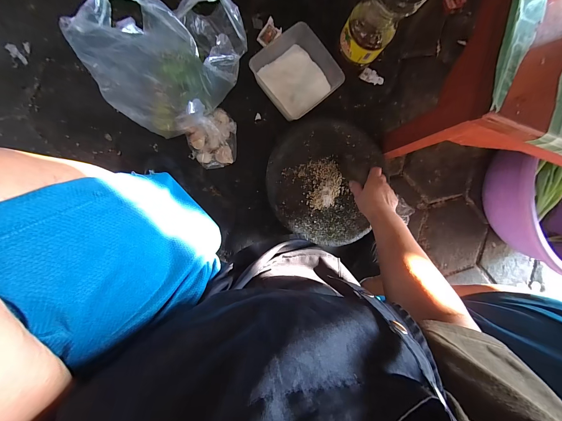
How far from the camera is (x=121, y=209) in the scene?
0.783ft

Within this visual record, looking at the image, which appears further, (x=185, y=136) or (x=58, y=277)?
(x=185, y=136)

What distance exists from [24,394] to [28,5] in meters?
0.793

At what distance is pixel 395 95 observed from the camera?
0.688 metres

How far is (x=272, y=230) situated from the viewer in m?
0.647

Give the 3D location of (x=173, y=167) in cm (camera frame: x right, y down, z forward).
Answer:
(-24.6, -9.8, 58.7)

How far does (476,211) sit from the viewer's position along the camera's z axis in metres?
0.729

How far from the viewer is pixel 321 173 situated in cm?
62.1

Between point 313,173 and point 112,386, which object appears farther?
point 313,173

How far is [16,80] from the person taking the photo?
0.559m

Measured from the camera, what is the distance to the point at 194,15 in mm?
482

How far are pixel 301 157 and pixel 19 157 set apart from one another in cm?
48.6

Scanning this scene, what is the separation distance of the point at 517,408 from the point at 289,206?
1.572ft

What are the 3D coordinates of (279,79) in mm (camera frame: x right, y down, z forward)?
(-2, -321, 625)

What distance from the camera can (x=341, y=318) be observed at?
19.8cm

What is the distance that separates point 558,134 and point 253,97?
1.882ft

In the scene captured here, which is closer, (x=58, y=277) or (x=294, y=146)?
(x=58, y=277)

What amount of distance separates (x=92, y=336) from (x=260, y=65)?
1.976 ft

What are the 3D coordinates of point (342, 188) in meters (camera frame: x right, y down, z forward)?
(0.153, -0.054, 0.629)

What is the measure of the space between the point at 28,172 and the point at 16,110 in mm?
565

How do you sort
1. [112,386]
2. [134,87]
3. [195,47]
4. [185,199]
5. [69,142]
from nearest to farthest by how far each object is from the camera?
1. [112,386]
2. [185,199]
3. [195,47]
4. [134,87]
5. [69,142]

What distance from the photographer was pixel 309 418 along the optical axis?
5.17 inches

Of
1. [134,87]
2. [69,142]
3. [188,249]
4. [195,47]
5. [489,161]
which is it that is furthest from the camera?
[489,161]
